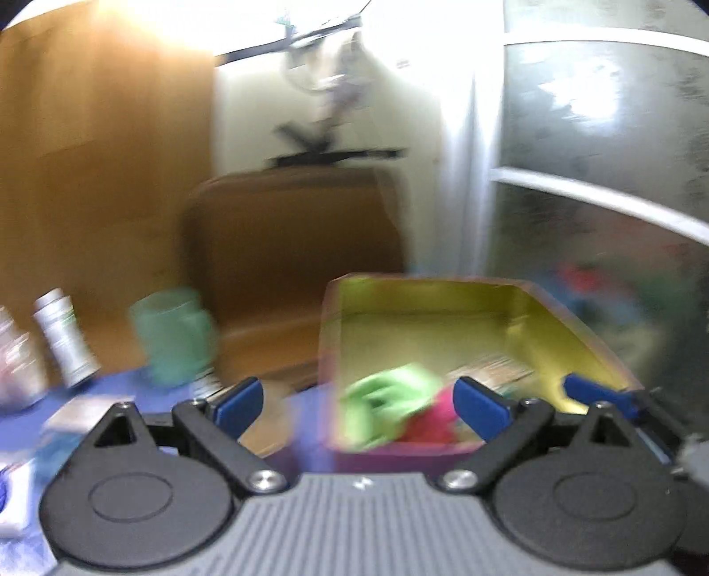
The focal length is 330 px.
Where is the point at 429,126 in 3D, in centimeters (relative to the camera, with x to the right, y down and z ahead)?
(12.4, -32.8, 54.5)

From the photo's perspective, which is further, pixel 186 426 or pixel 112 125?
pixel 112 125

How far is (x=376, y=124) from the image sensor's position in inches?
19.37

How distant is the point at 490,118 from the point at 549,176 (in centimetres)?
16.1

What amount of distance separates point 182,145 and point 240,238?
0.513 feet

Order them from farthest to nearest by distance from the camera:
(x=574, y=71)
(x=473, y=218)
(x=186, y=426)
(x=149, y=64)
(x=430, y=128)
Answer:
(x=473, y=218) → (x=430, y=128) → (x=574, y=71) → (x=149, y=64) → (x=186, y=426)

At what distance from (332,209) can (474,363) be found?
29.7 centimetres

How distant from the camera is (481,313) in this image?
1.661 ft

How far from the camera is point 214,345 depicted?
421 millimetres

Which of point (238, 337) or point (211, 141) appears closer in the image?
point (211, 141)

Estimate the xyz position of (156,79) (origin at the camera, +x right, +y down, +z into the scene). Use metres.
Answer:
(-0.268, -0.290, 0.292)

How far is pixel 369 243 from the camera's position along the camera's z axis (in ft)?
1.74

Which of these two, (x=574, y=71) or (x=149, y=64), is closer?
(x=149, y=64)

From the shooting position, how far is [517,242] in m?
0.55

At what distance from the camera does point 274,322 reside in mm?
474

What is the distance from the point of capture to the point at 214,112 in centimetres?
35.7

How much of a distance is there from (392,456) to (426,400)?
0.230ft

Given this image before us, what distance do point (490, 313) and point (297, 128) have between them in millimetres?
412

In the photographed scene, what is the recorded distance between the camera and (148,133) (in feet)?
1.05

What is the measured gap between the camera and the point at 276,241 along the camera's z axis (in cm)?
44.7

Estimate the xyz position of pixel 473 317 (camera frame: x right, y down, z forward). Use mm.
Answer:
(177, 23, 510)

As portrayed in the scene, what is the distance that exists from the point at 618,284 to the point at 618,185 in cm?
14.9

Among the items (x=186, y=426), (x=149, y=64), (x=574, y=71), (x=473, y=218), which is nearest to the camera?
(x=186, y=426)
